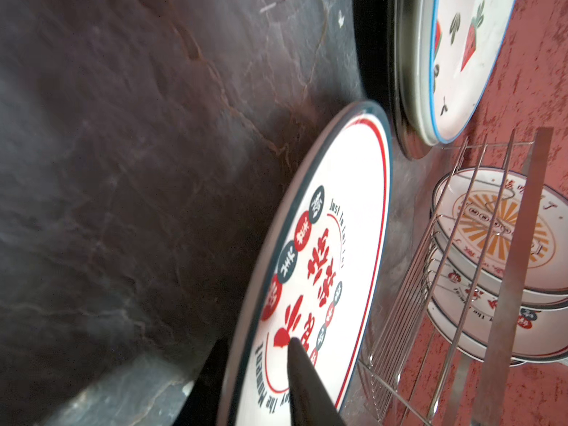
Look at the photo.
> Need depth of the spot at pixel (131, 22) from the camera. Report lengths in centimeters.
approx. 6 centimeters
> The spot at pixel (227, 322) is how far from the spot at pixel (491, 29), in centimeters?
approx. 33 centimeters
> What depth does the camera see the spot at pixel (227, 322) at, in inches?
approx. 4 inches
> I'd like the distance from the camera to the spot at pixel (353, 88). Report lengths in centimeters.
approx. 16 centimeters
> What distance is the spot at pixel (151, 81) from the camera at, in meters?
approx. 0.07 meters
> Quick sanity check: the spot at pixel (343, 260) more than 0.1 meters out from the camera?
yep
